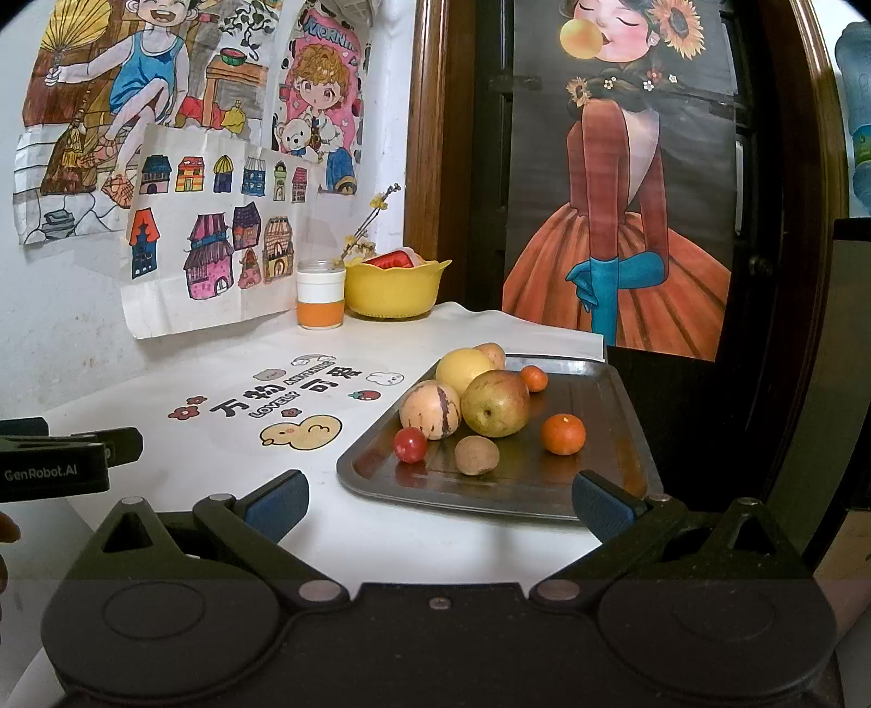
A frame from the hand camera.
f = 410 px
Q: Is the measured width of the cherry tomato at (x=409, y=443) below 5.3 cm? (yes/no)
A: Yes
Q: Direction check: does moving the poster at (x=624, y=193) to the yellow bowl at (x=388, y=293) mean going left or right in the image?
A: left
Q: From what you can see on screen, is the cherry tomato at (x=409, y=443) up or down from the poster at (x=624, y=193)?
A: down
